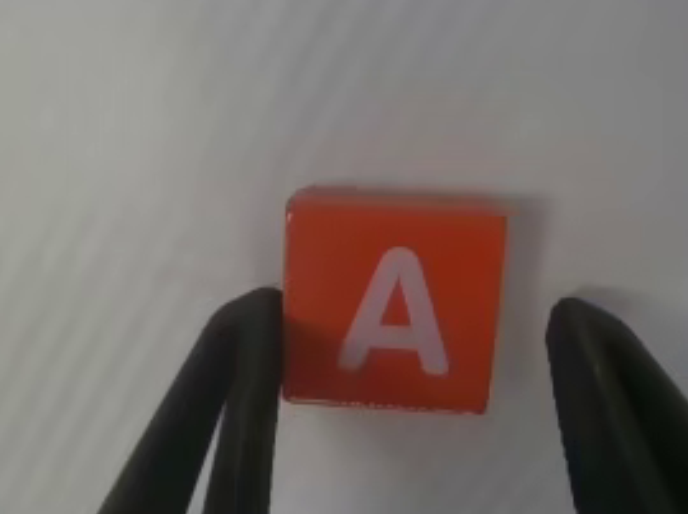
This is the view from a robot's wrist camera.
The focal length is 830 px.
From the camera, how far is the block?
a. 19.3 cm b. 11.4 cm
b.

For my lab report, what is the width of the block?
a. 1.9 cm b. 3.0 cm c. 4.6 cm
b.

